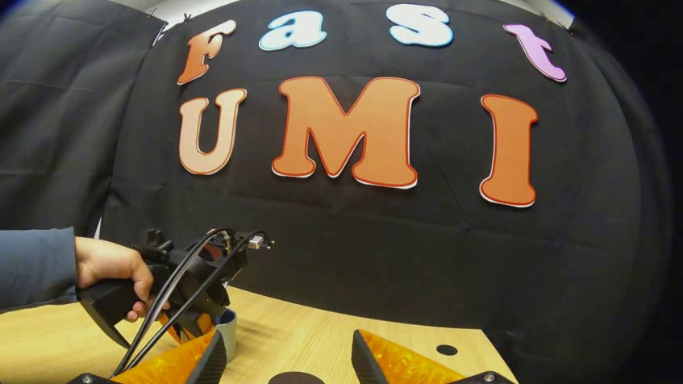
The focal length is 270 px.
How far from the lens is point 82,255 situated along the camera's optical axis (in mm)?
133

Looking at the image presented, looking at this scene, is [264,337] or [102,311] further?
[264,337]

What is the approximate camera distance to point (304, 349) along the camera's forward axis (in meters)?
0.362

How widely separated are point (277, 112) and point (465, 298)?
0.669 metres

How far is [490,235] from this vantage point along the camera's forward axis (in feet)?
1.581

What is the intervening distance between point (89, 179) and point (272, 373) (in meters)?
0.893

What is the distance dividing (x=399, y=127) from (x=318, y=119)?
0.598 feet

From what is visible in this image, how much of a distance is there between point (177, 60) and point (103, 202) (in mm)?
686

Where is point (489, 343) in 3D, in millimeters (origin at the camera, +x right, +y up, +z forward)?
(358, -352, 413)

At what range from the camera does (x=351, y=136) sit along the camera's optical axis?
0.554 m

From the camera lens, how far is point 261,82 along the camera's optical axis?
2.038ft

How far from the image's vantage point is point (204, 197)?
2.182 ft

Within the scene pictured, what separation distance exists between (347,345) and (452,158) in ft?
1.518

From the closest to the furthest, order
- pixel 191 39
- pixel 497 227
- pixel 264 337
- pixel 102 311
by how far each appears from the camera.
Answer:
pixel 102 311
pixel 264 337
pixel 497 227
pixel 191 39

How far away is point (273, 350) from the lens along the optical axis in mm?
342

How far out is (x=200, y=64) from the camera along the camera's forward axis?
2.285 feet

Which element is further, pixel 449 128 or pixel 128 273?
pixel 449 128

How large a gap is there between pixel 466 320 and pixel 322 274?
0.383 meters

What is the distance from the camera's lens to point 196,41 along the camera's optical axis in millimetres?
713

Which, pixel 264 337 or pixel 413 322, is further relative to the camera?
pixel 413 322

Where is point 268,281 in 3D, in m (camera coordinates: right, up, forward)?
(-0.186, -0.263, 0.611)

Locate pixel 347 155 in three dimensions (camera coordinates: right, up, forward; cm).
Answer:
(1.6, 9.1, 55.9)

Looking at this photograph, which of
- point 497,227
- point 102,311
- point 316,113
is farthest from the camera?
point 316,113
